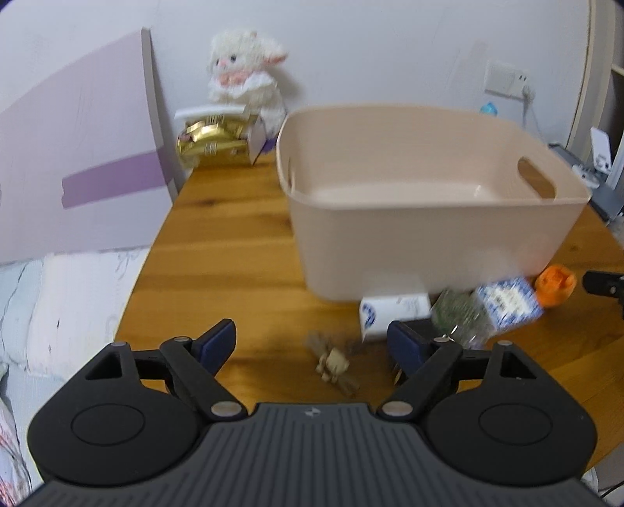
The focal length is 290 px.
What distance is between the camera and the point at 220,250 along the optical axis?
0.318 m

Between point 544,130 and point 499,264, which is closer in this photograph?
point 499,264

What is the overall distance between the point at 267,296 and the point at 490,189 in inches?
13.30

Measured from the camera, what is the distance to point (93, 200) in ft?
1.946

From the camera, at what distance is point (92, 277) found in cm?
63.2

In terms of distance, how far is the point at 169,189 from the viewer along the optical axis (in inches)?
24.08

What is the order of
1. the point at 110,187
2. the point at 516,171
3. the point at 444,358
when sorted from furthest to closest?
the point at 110,187, the point at 516,171, the point at 444,358

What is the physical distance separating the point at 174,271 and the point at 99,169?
49.8cm

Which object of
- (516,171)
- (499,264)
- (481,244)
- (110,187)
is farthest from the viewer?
(110,187)

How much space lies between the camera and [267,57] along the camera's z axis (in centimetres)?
44.8

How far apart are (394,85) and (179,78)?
0.491 metres

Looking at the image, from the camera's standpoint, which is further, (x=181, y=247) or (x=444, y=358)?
(x=181, y=247)

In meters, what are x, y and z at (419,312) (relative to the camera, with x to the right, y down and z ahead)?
(0.088, 0.048, 0.226)

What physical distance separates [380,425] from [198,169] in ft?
1.625

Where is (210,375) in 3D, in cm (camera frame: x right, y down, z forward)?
(-2.9, 3.5, 7.4)

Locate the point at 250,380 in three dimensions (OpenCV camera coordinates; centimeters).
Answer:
(-4.9, 10.0, 21.1)

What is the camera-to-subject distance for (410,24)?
46.0 centimetres

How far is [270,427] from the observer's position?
0.054m

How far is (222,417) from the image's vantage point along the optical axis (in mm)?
57

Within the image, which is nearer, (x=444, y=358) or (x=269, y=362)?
(x=444, y=358)

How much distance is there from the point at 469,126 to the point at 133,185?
0.686 m

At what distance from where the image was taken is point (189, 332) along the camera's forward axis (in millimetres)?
244

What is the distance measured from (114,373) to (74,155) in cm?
74.9
